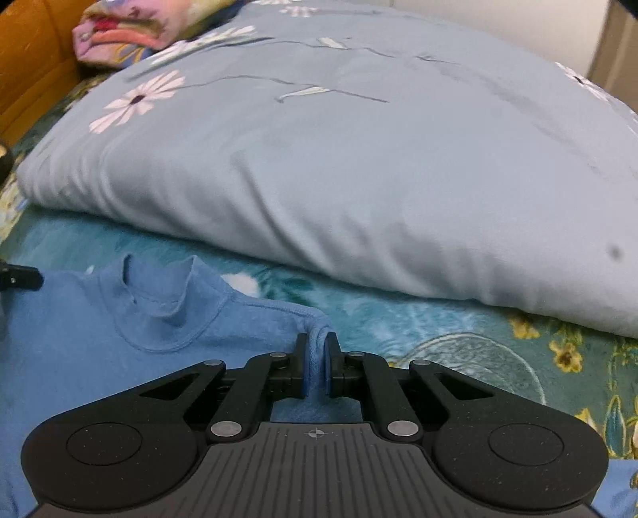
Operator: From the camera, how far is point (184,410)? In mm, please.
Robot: About 61 millimetres from the camera.
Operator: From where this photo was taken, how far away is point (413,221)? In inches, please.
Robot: It's roughly 7.7 inches from the lens.
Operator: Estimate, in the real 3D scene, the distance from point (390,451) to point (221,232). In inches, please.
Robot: My estimate is 8.1 inches.
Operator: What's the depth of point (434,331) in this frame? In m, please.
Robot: It's 0.201 metres away.
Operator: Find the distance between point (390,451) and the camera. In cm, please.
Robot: Maybe 5.0 centimetres.
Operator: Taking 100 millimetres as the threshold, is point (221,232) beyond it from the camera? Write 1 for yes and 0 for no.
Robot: 1
